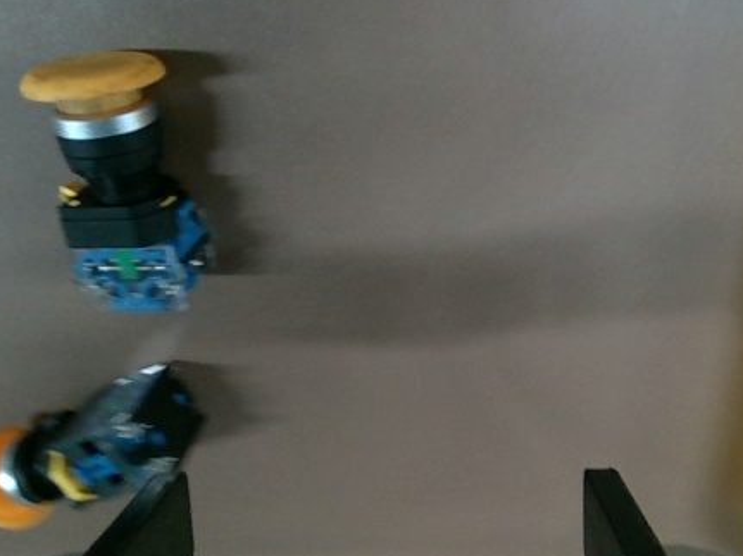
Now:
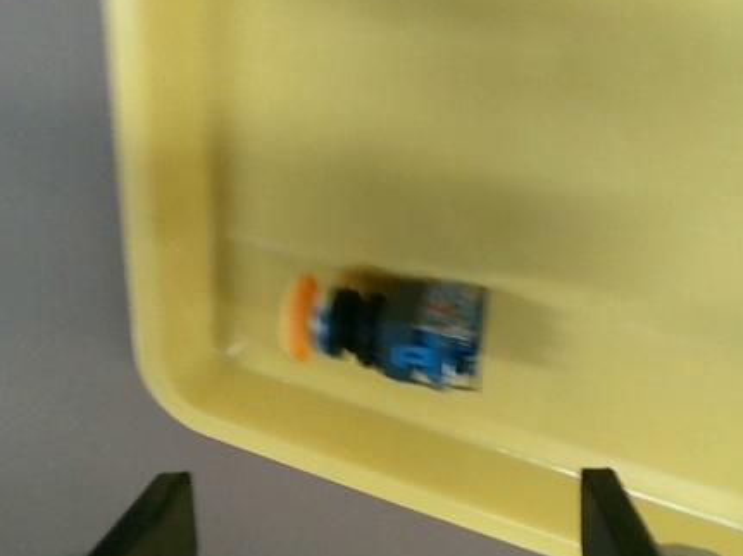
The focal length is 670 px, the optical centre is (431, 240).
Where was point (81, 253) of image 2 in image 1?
[608, 438]
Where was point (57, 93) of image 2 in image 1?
[625, 246]
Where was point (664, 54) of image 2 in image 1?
out of view
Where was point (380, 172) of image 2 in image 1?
out of view
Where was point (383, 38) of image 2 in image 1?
out of view
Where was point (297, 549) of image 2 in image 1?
out of view
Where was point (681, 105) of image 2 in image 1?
out of view
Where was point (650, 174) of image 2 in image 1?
out of view
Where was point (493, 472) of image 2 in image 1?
out of view
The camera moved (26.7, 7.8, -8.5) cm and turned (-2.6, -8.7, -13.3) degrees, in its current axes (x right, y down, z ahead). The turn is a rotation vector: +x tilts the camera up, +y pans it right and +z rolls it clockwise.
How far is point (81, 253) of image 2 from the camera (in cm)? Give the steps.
Same point in image 1: (608, 438)
Lens distortion: small
Corrected for the turn = (608, 438) rotated by (2.6, 8.7, 13.3) degrees = (668, 463)
Shift in x = 668 - 81 = 587 px
Pixels from centre = 668 - 431 = 237 px
Depth = (focal length · move right - pixels from centre · move ahead) / shift = (670 · 26.7 - 237 · (-8.5)) / 587 = (17889 - (-2014.5)) / 587 = 19903.5 / 587 = 33.9 cm
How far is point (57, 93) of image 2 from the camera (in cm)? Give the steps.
Same point in image 1: (625, 246)
Lens distortion: small
Corrected for the turn = (625, 246) rotated by (2.6, 8.7, 13.3) degrees = (737, 275)
Shift in x = 737 - 57 = 680 px
Pixels from centre = 737 - 431 = 306 px
Depth = (focal length · move right - pixels from centre · move ahead) / shift = (670 · 26.7 - 306 · (-8.5)) / 680 = (17889 - (-2601)) / 680 = 20490 / 680 = 30.1 cm
